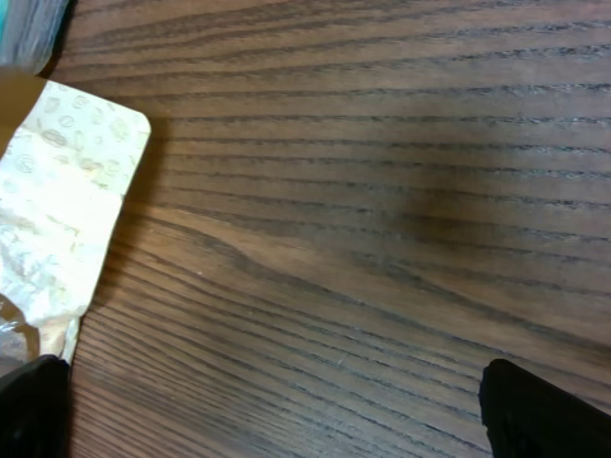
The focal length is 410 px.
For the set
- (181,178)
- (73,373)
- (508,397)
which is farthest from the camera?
(73,373)

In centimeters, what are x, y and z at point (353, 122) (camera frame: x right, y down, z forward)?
(1.4, -3.2, 12.6)

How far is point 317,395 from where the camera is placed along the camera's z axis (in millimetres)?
138

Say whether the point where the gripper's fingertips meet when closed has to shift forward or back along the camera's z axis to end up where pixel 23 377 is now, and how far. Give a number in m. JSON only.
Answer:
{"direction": "back", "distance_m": 0.020}

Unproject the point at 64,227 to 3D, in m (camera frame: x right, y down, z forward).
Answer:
(-0.080, -0.001, 0.132)

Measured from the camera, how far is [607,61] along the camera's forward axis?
0.105 meters

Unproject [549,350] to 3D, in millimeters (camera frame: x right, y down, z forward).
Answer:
(66, 33, 115)

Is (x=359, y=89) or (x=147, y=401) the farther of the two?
(x=147, y=401)

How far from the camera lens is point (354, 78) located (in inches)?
4.90

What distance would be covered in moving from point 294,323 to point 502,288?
6.4 cm

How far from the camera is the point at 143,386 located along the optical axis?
0.161 meters

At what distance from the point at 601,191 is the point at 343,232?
68 mm

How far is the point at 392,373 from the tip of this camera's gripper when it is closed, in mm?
48

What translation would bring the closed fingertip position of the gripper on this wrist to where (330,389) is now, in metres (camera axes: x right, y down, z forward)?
(0.013, 0.018, 0.041)

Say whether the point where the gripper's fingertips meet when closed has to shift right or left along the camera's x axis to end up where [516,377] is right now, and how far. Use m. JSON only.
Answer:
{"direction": "right", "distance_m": 0.048}

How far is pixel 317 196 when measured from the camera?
131 mm

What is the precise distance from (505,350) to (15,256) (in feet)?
0.515

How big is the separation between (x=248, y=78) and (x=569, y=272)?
11.0 cm

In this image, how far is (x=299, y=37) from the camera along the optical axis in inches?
5.06

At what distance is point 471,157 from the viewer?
4.59 inches

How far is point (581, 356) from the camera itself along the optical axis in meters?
0.113

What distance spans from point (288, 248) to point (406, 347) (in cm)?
4.8

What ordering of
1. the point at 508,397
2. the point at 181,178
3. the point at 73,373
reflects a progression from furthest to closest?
the point at 73,373 → the point at 181,178 → the point at 508,397

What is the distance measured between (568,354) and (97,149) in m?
0.153

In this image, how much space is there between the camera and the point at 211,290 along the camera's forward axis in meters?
0.147

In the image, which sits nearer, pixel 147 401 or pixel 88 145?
pixel 88 145
